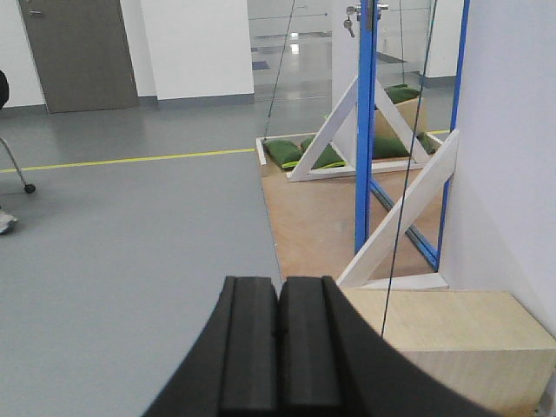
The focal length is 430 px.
is the point at (x=457, y=226) more distant from the lens than the point at (x=199, y=282)
(yes/no)
Answer: no
Who's closer to the camera, the point at (x=508, y=45) or the point at (x=279, y=190)?
Answer: the point at (x=508, y=45)
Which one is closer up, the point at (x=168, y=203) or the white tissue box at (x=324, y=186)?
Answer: white tissue box not visible
If you stretched a string from the point at (x=348, y=215) straight to the pale wooden box at (x=453, y=340), how long would it be? Say it as you would aloud.
Answer: four feet
